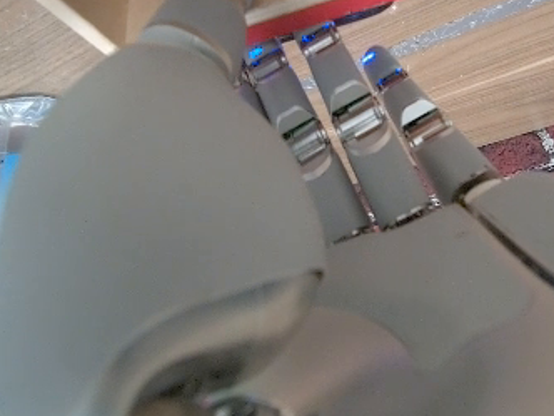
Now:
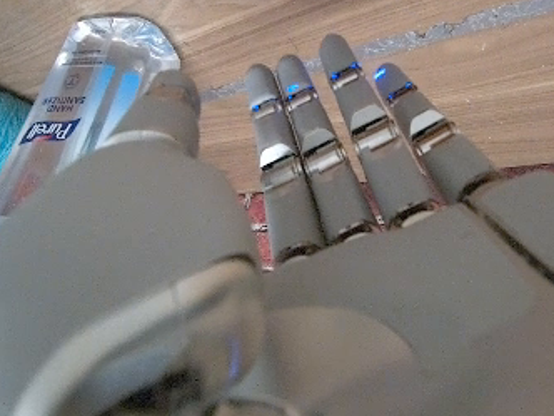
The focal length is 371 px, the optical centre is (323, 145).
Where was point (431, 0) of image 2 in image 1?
[356, 38]
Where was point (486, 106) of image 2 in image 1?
hidden
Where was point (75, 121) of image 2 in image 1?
out of view
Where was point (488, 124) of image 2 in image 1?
hidden
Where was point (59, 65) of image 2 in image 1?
out of view
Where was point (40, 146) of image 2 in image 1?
out of view
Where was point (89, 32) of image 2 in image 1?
out of view
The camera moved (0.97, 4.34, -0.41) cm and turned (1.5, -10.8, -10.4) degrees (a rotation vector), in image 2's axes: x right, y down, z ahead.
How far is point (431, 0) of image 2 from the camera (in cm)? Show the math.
Match in image 1: (356, 38)
Lens distortion: small, but non-square pixels can throw off triangulation
Depth by eye ≈ 28.5 cm
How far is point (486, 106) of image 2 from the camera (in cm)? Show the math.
Match in image 1: hidden, so can't triangulate
Depth by eye ≈ 39.4 cm
